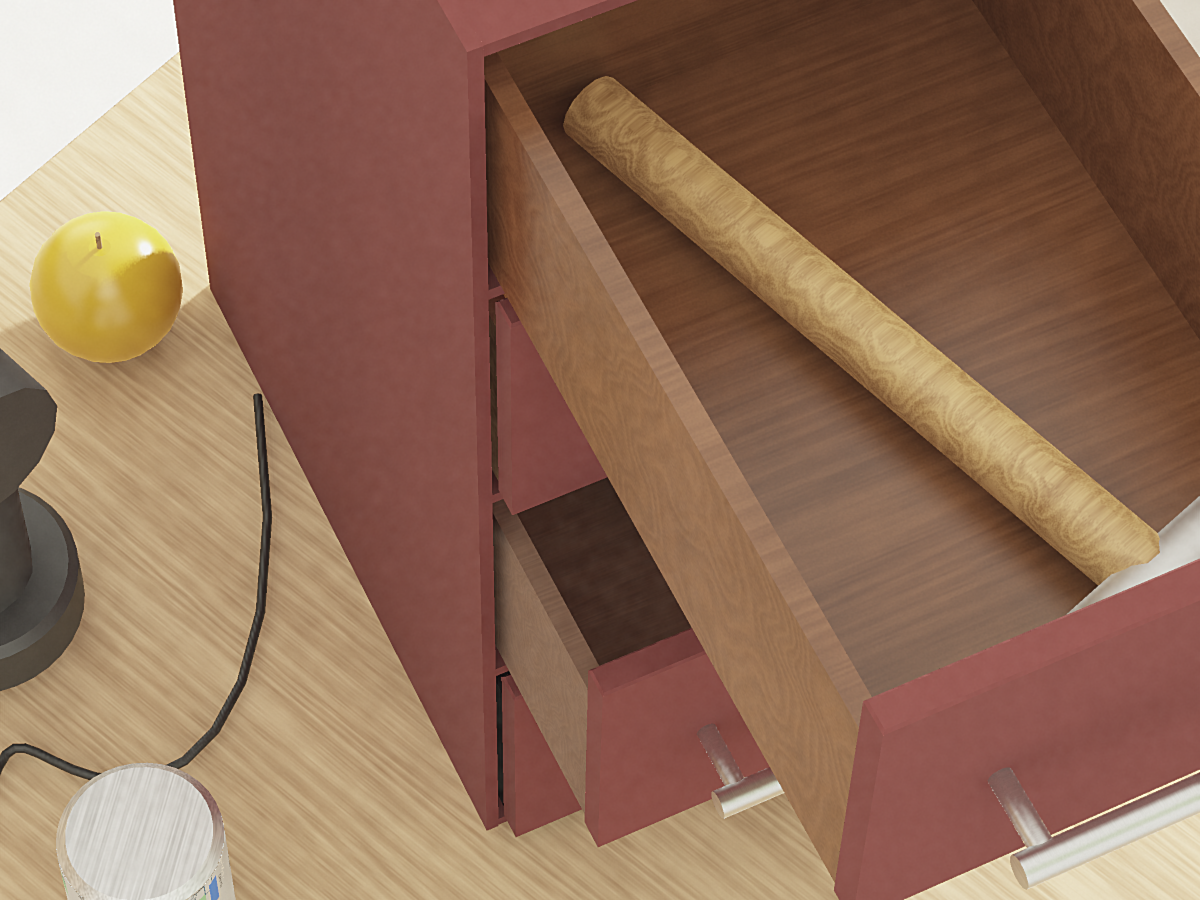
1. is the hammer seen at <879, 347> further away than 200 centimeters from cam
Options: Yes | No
No
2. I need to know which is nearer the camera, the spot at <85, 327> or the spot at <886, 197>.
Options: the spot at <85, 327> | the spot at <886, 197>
the spot at <886, 197>
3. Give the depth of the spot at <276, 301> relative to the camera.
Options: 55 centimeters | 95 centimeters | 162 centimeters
162 centimeters
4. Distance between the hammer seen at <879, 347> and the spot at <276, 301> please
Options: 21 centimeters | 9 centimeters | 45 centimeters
45 centimeters
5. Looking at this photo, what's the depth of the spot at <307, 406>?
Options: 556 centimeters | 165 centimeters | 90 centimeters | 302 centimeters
165 centimeters
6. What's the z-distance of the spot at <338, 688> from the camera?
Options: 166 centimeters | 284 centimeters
166 centimeters
